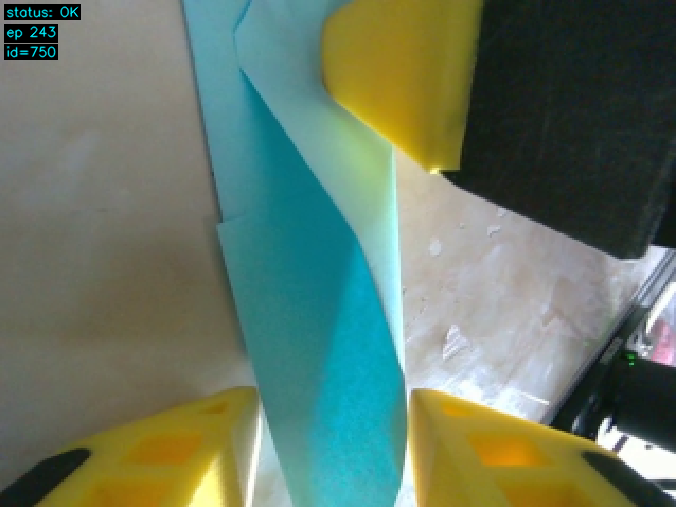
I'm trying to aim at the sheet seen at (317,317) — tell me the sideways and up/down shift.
Left: 0.4 cm, up: 1.9 cm.
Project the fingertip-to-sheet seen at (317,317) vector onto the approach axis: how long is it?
0.9 cm.
